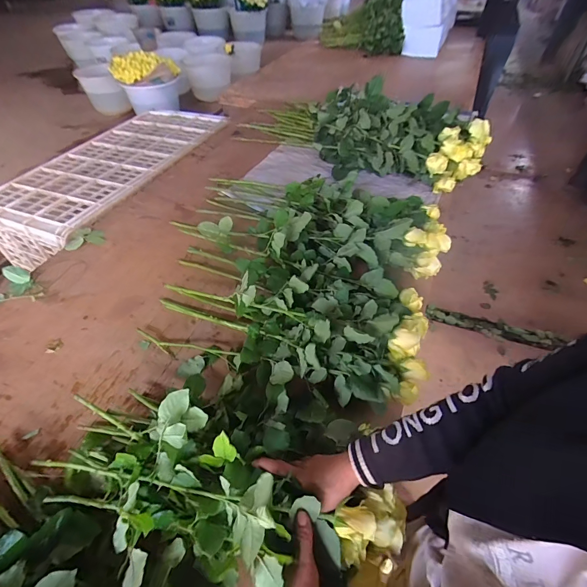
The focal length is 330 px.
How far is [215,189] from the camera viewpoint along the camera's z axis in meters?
1.058

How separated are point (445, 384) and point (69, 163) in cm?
187.3

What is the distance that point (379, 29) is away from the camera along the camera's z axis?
214.7 centimetres

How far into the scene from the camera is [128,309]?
77.1 cm

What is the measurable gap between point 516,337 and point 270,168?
138.2 cm

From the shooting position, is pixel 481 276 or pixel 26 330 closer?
pixel 26 330

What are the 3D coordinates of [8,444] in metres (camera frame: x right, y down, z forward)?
(-0.484, 0.256, 0.567)

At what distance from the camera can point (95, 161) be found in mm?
1403

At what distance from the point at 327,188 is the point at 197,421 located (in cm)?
73.1

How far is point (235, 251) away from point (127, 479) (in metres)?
0.551

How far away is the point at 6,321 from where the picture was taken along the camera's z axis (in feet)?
2.379

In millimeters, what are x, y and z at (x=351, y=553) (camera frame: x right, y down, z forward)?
(68, 301, 387)

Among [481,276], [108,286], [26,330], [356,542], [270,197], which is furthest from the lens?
[481,276]

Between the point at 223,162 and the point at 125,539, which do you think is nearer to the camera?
the point at 125,539

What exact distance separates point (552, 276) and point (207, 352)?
2.012m

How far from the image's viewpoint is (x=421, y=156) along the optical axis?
3.290 ft

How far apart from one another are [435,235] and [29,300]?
3.119ft

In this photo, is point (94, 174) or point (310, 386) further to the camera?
point (94, 174)

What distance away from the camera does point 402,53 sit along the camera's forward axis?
6.752 ft

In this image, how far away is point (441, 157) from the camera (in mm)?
946

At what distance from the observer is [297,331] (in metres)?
0.628

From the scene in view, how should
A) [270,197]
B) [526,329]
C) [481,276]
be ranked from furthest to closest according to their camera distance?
[481,276]
[526,329]
[270,197]

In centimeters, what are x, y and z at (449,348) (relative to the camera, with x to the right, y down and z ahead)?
(73.6, 25.9, 157.7)
